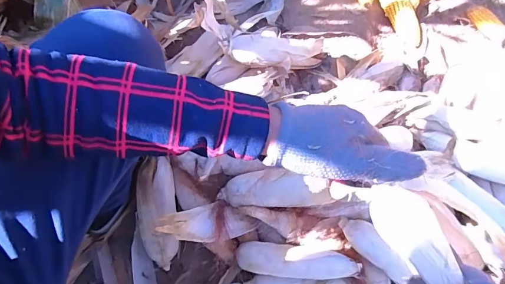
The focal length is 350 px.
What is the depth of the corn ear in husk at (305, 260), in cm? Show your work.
Endpoints: (236, 256), (360, 269)
Physical span ~ 20.4 cm
Span in the image = sqrt((360 - 236)**2 + (269 - 256)**2) = 125 px
Distance = focal length * physical span / span in the image = 350 * 20.4 / 125 = 57.1 cm
